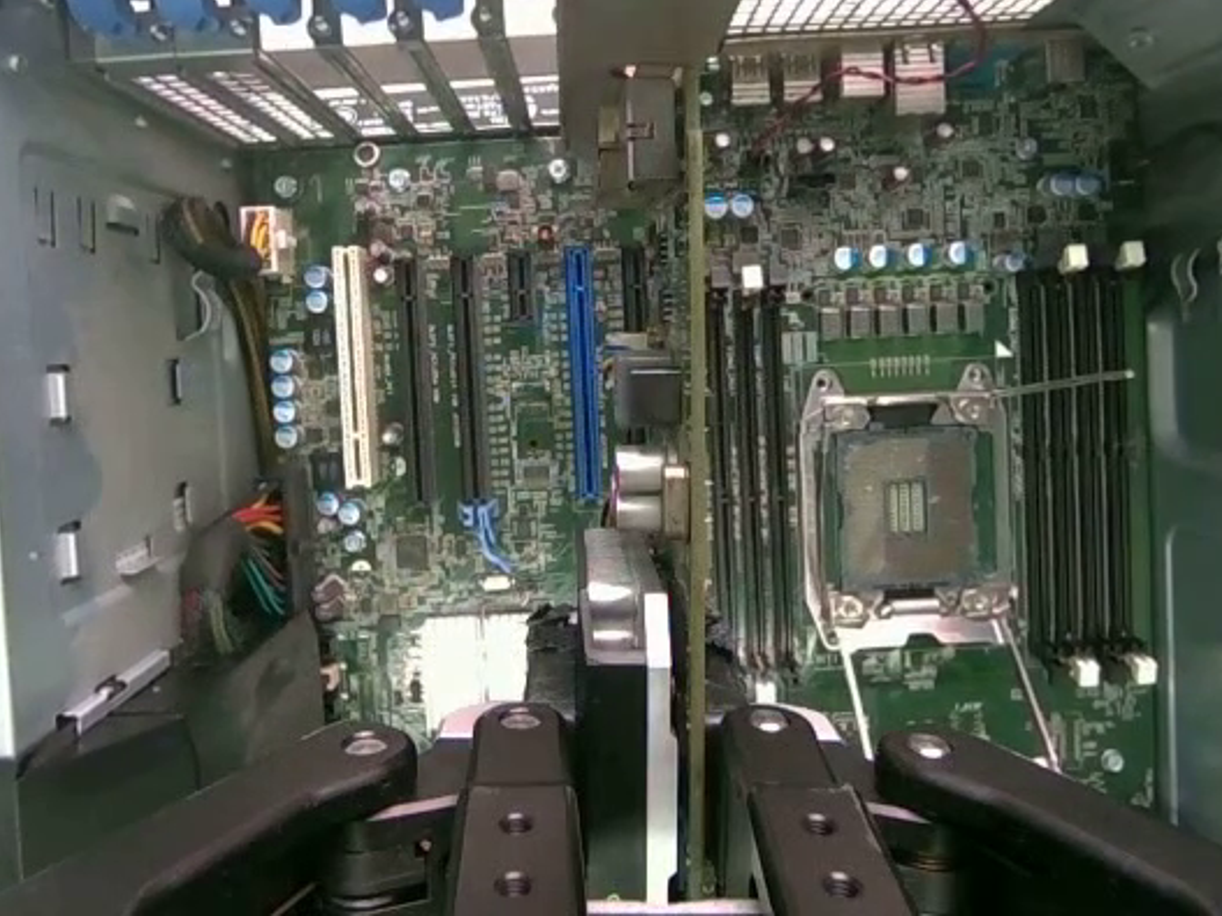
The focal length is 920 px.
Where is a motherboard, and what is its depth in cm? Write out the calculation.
Pixel: (926, 358)
Edges: (285, 454), (1142, 419)
Size in pixels = √((1142 − 285)² + (454 − 419)²) = 858 px
True size ≈ 31.5 cm
Depth = focal length × true size ÷ size in pixels = 920 × 31.5 ÷ 858 = 33.8 cm
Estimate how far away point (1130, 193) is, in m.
0.33
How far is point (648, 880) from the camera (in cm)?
11.1
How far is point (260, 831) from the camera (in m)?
0.08
